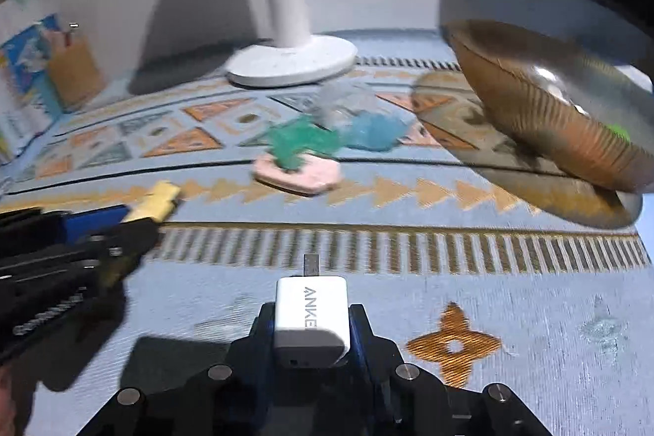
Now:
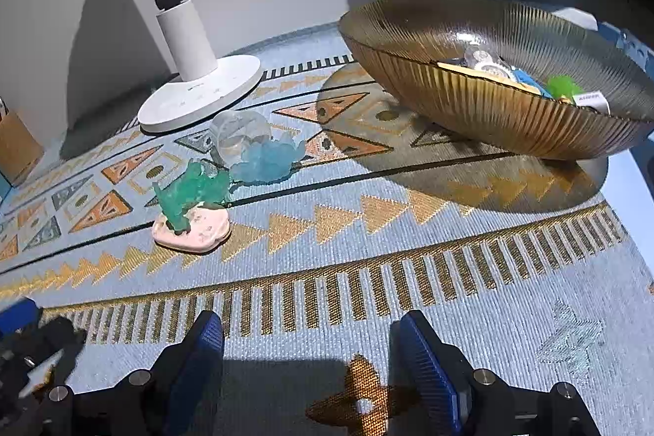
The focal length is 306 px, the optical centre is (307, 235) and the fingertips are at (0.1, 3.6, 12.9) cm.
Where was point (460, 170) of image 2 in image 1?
[530, 179]
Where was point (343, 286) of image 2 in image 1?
[441, 245]
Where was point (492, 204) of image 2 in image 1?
[554, 210]
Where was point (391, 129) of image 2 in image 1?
[476, 133]
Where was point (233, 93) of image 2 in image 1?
[329, 68]
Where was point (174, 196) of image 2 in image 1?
[286, 139]
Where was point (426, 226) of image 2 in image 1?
[505, 214]
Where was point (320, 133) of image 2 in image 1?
[415, 121]
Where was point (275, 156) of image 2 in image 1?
[384, 128]
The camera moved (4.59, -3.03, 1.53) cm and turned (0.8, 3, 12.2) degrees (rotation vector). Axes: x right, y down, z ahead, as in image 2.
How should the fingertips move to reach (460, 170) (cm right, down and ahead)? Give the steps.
Same point in image 1: (530, 179)
Lens distortion: too large to triangulate
Estimated depth ~ 16.8 cm
Right of the camera ~ 9.3 cm
Down from the camera ~ -3.9 cm
Offset = (right, down, depth) - fingertips = (9.3, -3.9, 16.8) - (0.1, 3.6, 12.9) = (9.2, -7.5, 3.9) cm
Would closing now pinch that exact spot? no
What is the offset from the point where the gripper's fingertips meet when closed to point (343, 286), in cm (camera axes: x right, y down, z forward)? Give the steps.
Same point in image 1: (441, 245)
Lens distortion: too large to triangulate
Estimated depth ~ 13.9 cm
Right of the camera = (x - centre x) * depth / focal length = (343 - 307) * 13.9 / 306 = 1.6 cm
Down from the camera = (y - centre y) * depth / focal length = (286 - 235) * 13.9 / 306 = 2.3 cm
Offset = (right, down, depth) - fingertips = (1.6, 2.3, 13.9) - (0.1, 3.6, 12.9) = (1.5, -1.3, 1.0) cm
Would closing now pinch that exact spot? maybe
